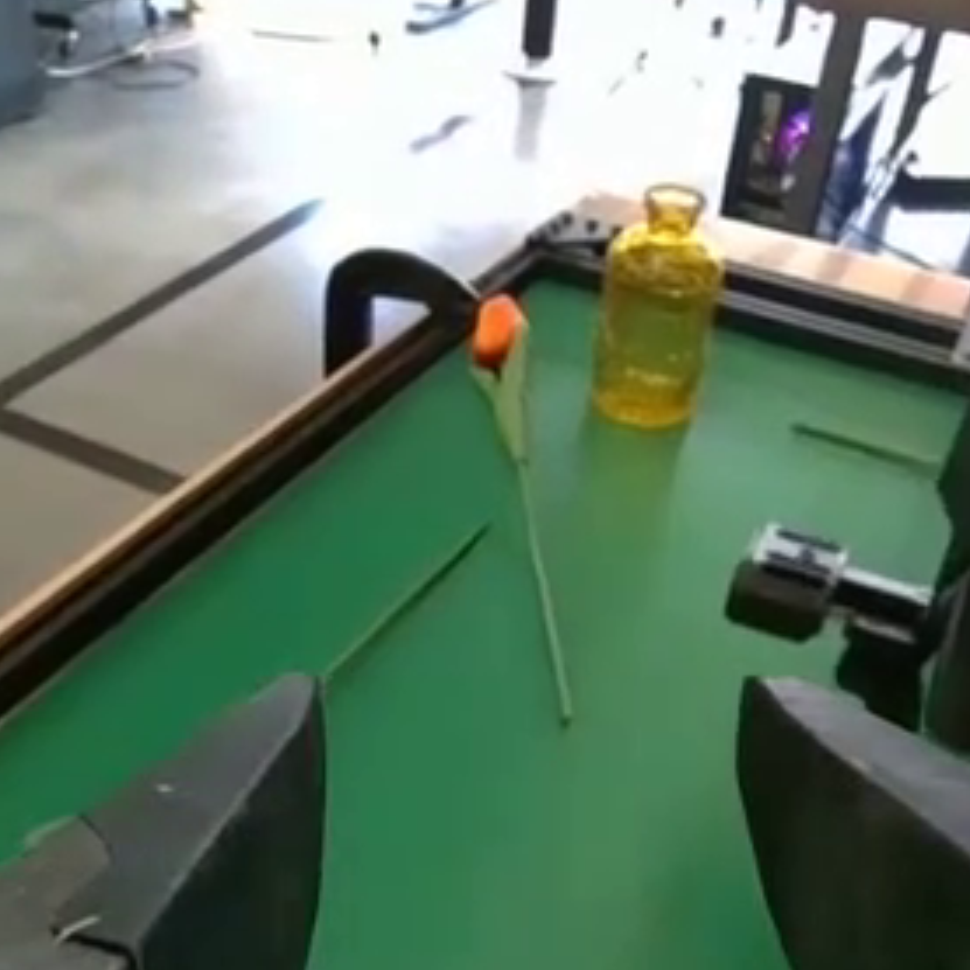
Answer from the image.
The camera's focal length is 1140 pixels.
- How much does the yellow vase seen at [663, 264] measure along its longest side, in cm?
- approx. 13.1 cm
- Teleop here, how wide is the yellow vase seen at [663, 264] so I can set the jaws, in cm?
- approx. 5.9 cm
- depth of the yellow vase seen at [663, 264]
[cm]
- approx. 60.7 cm
